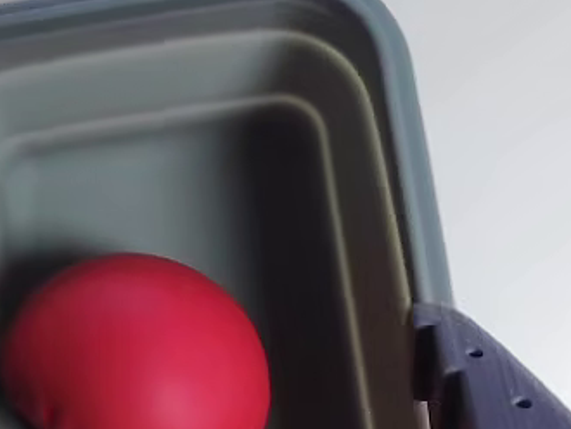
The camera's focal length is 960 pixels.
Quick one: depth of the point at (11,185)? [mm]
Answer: 251
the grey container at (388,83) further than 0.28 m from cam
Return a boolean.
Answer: False
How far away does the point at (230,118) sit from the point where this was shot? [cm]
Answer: 25.5
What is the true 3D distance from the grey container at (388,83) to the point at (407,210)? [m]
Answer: 0.028
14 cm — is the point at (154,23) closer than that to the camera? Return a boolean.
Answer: False
